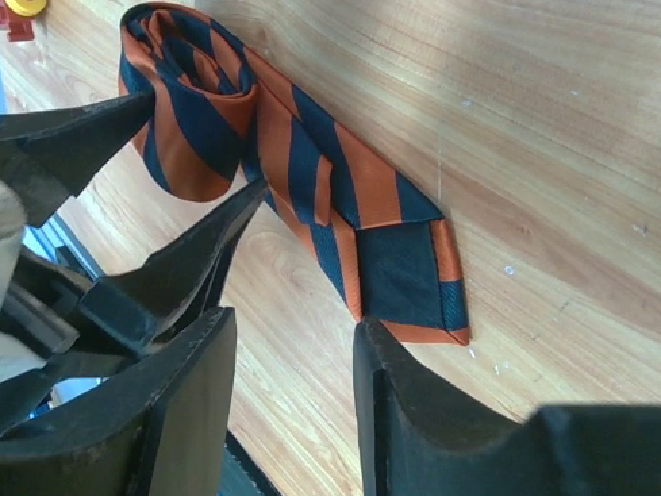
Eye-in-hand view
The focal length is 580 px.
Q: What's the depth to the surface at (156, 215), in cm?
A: Roughly 39.4 centimetres from the viewpoint.
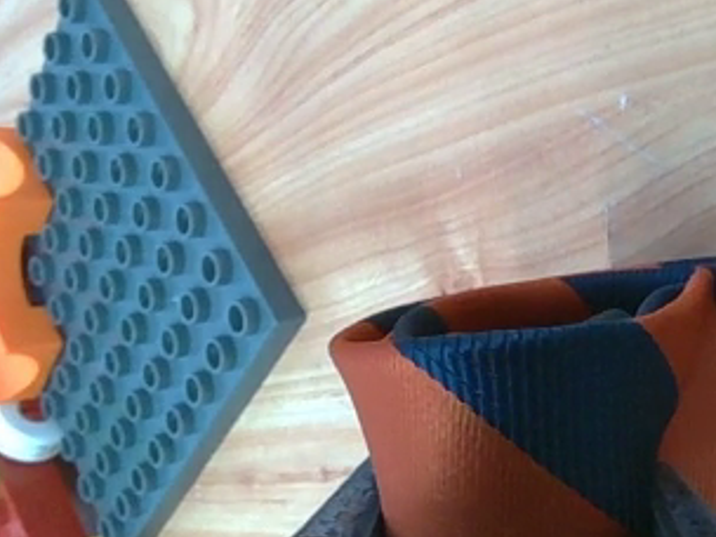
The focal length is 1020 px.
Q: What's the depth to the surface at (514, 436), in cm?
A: Roughly 10.6 centimetres from the viewpoint.
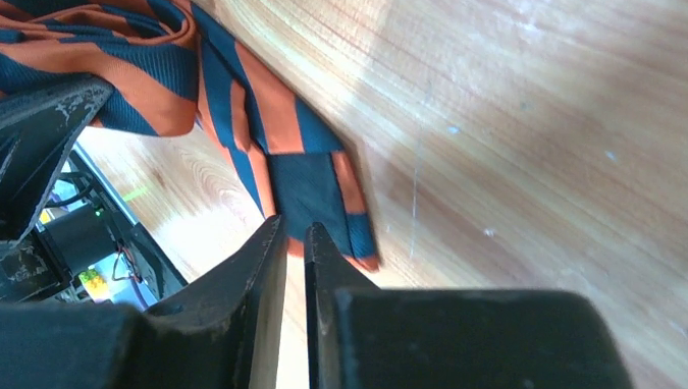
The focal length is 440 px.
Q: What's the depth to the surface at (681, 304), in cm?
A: Roughly 9.7 centimetres from the viewpoint.
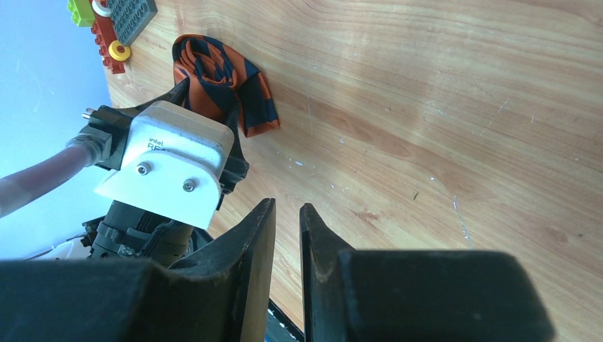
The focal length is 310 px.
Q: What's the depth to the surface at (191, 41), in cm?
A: Roughly 27.7 centimetres from the viewpoint.
